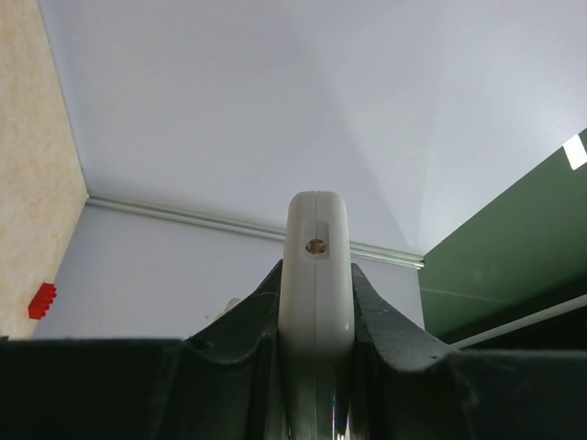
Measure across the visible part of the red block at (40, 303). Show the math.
Physical span ~ 6.8 cm
Edge pixels: (32, 318), (51, 284)
Span in pixels = sqrt((51 - 32)**2 + (318 - 284)**2) = 39 px
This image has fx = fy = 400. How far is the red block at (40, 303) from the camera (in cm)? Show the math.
Distance from the camera = focal length * physical span / span in pixels = 400 * 6.8 / 39 = 69.7 cm
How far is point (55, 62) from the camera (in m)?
0.65
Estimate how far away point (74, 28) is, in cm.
60.8
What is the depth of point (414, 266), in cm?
123.1
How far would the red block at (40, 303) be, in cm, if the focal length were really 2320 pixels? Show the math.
Distance from the camera = focal length * physical span / span in pixels = 2320 * 6.8 / 39 = 404.5 cm
